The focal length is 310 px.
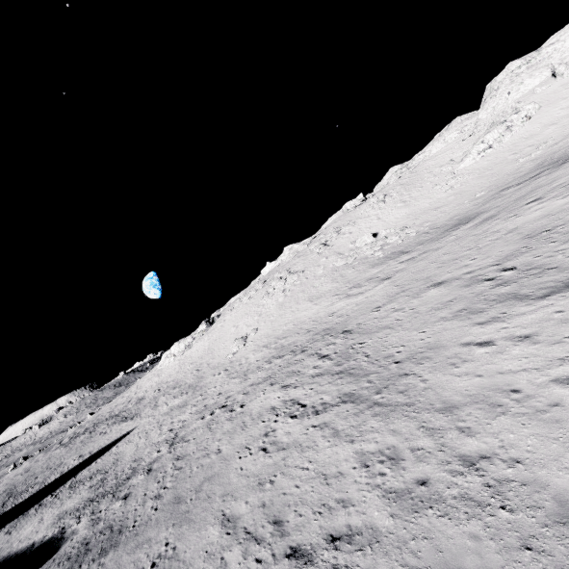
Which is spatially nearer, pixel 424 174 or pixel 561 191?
pixel 561 191

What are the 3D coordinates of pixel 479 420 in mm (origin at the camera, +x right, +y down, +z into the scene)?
(5765, 4020, 9014)

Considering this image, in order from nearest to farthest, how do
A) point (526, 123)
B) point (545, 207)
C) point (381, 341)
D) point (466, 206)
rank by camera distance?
point (381, 341), point (545, 207), point (466, 206), point (526, 123)

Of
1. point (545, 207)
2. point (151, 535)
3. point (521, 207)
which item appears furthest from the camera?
point (521, 207)

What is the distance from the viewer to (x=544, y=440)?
7.50 metres

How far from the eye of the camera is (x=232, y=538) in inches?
384

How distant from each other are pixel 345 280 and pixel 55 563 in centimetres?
3128

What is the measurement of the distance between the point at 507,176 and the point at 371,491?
3805cm

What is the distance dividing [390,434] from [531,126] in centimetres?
4856

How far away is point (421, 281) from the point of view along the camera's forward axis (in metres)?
21.5

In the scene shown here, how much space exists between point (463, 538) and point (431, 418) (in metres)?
3.87

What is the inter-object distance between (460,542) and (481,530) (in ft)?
1.73

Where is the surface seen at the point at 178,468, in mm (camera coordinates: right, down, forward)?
(-5927, 10325, 16967)

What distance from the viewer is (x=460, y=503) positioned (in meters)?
7.22

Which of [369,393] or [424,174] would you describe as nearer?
[369,393]

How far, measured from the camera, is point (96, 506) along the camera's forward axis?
18911 millimetres

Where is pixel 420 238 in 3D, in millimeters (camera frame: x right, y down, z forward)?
(14653, -4922, 33453)

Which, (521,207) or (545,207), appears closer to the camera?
(545,207)

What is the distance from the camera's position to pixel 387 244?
37.9 meters

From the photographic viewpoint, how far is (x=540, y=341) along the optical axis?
34.3ft

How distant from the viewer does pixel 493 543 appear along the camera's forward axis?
6.14 metres

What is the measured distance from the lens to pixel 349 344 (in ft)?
63.0

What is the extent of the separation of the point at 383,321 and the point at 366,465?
10.7 metres
